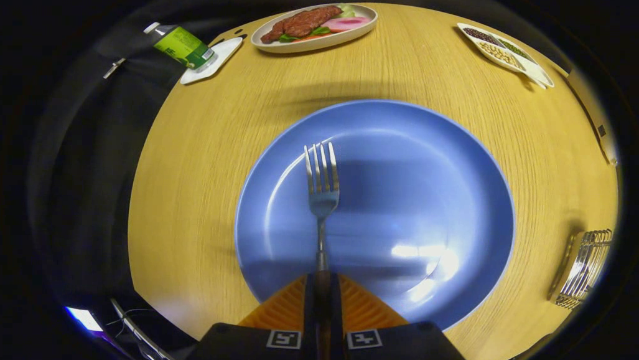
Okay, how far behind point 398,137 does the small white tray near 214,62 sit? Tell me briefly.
Something like 142 millimeters.
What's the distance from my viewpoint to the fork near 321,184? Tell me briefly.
About 150 millimeters.
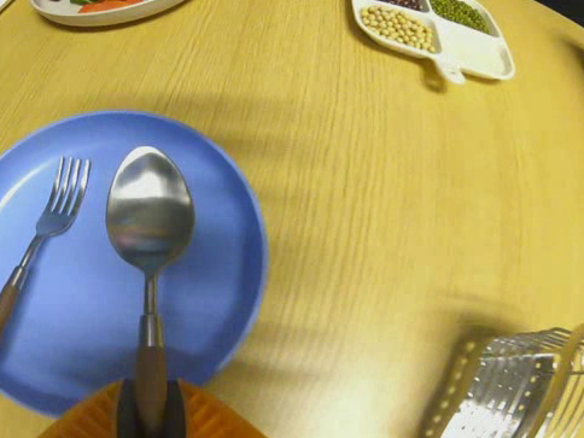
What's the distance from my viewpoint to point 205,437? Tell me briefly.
About 96 millimeters.
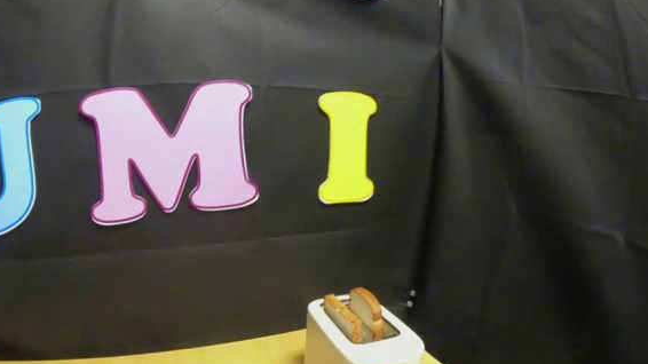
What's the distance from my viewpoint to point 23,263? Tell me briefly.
About 562 millimeters.
